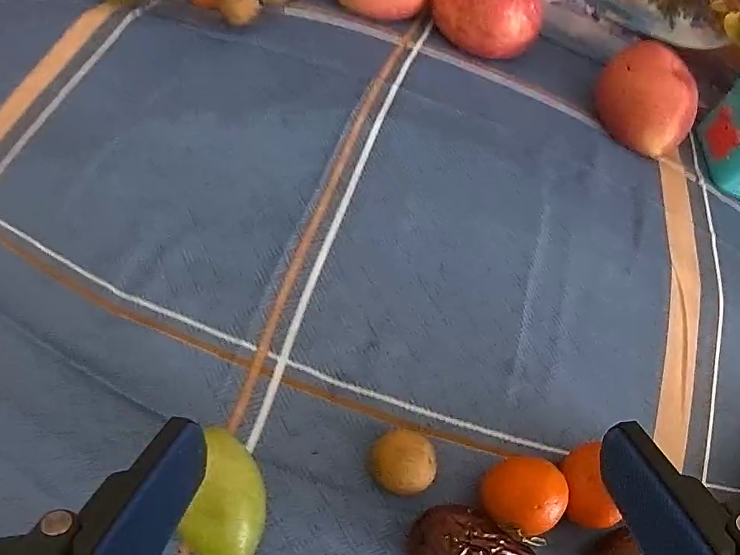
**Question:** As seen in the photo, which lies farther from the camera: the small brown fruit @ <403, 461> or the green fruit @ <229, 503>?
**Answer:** The small brown fruit

